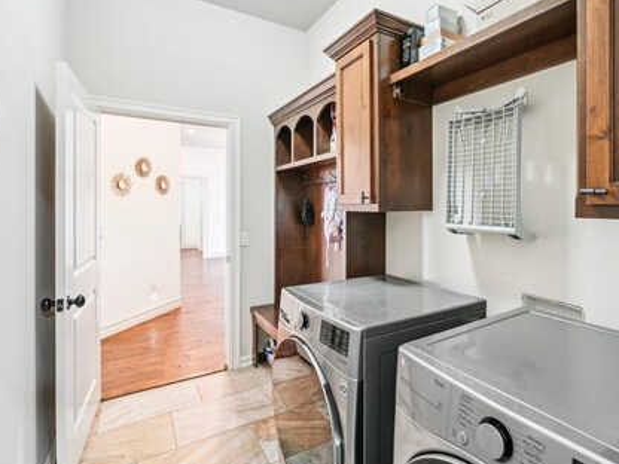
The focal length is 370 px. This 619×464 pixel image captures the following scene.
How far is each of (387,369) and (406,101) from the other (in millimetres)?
1214

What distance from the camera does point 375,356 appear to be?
1.22 m

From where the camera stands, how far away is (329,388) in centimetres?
130

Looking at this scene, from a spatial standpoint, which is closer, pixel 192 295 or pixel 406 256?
pixel 406 256

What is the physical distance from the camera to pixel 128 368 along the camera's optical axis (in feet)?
10.7

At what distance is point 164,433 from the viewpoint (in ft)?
7.75

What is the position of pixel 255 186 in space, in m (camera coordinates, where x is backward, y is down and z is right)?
(-3.13, -0.39, -0.42)

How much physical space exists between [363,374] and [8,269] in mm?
1288

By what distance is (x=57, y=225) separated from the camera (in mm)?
1770

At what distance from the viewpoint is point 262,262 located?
3218 millimetres

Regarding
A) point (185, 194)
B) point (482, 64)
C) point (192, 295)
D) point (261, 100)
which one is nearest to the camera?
point (482, 64)

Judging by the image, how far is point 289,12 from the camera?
2936 millimetres

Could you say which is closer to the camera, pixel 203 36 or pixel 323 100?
pixel 323 100

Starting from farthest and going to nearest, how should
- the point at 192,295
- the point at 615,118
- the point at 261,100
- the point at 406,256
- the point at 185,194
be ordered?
the point at 185,194, the point at 192,295, the point at 261,100, the point at 406,256, the point at 615,118

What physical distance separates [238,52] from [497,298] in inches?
105

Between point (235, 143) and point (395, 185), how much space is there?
169cm

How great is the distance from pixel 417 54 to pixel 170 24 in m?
2.05

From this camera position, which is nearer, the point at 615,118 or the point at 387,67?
the point at 615,118

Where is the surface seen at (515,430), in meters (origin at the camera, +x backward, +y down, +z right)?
(-0.69, 0.38, 0.40)

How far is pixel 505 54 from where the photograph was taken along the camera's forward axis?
4.35 ft

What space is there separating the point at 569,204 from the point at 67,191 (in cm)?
211

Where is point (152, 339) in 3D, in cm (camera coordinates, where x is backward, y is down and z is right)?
(-390, 102, -147)

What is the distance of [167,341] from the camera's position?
12.6 ft
